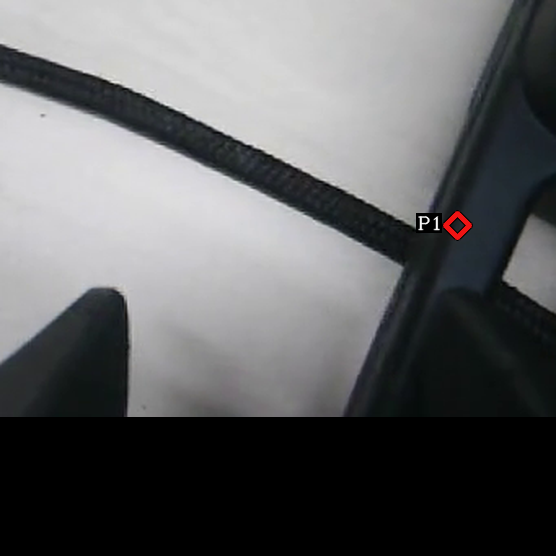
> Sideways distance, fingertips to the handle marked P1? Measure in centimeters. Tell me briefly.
Just about 3cm right.
